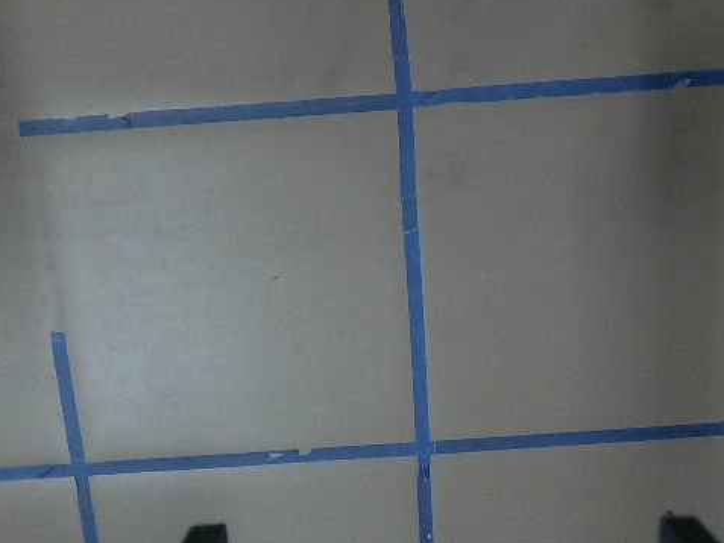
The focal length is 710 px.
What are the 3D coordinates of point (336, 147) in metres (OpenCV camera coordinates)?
(-0.017, -0.080, 0.458)

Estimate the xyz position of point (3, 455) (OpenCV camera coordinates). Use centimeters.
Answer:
(-25.5, 13.1, 50.9)

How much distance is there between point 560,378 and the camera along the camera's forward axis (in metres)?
0.48

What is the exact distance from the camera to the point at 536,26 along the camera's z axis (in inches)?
17.27

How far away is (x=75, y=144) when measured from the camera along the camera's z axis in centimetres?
46.4

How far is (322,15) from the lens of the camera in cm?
44.3

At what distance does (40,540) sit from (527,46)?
48.6 centimetres

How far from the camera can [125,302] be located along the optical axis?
48.4 centimetres

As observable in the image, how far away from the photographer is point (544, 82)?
1.461ft

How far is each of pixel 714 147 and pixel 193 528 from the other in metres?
0.45

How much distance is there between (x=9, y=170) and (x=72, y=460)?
20.5 centimetres

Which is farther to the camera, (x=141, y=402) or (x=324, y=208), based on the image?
(x=141, y=402)

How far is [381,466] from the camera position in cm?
50.0

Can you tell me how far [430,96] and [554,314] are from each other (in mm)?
168

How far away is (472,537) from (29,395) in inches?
13.01

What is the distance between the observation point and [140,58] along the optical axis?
0.45 m

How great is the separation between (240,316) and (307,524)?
0.16 metres

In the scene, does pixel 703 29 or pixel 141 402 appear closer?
pixel 703 29

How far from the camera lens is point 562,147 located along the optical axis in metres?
0.45

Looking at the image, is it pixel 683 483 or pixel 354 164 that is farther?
pixel 683 483

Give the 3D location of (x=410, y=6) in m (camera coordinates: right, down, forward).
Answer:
(0.030, -0.164, 0.439)
